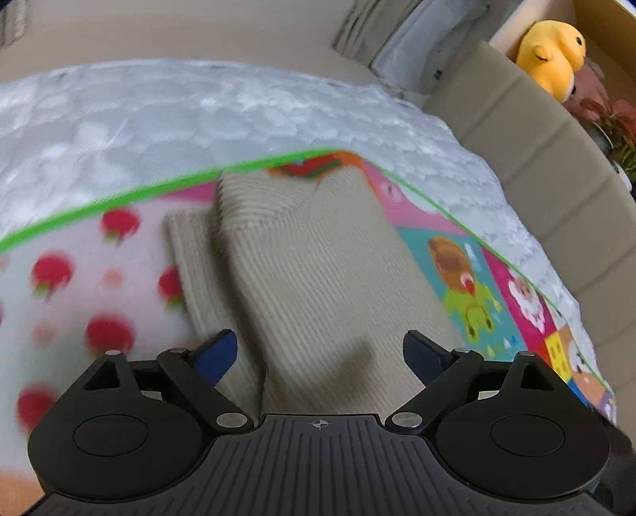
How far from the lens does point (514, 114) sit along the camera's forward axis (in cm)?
62.5

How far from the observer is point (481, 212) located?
20.21 inches

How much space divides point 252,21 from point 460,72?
919 mm

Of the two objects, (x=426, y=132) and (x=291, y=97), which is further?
(x=426, y=132)

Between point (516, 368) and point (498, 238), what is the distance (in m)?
0.511

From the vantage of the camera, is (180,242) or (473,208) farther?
(473,208)

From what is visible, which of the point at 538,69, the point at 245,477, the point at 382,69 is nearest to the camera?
the point at 245,477

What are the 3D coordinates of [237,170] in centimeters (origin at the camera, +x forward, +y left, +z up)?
(26.2, 7.7, 8.6)

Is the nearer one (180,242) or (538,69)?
(180,242)

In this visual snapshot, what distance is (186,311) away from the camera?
169 millimetres

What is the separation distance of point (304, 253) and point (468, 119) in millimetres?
846

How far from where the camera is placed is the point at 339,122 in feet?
1.402

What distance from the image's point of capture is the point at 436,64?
120.9 cm

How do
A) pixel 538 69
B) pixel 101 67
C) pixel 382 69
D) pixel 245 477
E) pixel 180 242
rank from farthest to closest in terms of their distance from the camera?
pixel 382 69, pixel 538 69, pixel 101 67, pixel 180 242, pixel 245 477

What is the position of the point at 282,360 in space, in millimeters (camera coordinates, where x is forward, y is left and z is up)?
(122, 16, -42)

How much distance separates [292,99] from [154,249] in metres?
0.338

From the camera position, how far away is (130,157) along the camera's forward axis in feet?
0.714

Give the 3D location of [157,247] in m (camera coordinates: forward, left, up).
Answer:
(0.180, 0.110, 0.010)

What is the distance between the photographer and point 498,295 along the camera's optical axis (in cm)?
36.9

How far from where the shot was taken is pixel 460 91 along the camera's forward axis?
0.722 metres

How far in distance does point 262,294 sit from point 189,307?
0.185ft

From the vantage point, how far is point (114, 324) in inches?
5.39

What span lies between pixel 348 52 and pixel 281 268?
5.149 feet
